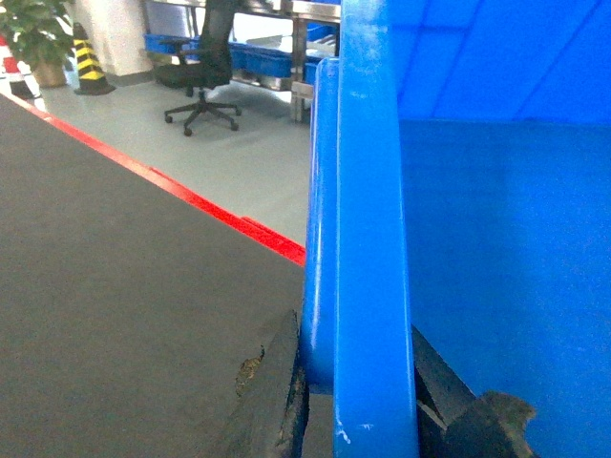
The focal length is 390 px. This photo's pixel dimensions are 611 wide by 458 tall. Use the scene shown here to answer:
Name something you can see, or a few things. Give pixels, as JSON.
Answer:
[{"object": "plant", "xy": [39, 39]}, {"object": "striped cone", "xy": [87, 62]}, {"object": "office chair", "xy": [200, 75]}]

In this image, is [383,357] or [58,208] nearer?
[383,357]

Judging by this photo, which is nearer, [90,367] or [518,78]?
[518,78]

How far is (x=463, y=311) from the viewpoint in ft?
0.783

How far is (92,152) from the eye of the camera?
0.833 meters

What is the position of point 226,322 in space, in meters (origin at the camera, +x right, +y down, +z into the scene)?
(-0.103, 0.097, 0.448)

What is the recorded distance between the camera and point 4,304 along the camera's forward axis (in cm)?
46.0

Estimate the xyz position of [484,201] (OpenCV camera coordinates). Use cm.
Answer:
(11.7, -2.5, 27.2)

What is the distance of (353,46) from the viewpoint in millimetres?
108

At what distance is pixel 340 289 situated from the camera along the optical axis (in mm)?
75

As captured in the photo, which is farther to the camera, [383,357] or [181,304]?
[181,304]

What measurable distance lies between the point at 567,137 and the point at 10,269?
2.131 ft

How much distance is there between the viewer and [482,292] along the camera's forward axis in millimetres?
244

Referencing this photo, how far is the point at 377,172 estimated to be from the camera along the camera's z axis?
0.283 feet

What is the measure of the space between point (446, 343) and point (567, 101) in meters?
0.197

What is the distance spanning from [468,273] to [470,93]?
0.126 meters

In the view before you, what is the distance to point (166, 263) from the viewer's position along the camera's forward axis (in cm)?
53.4
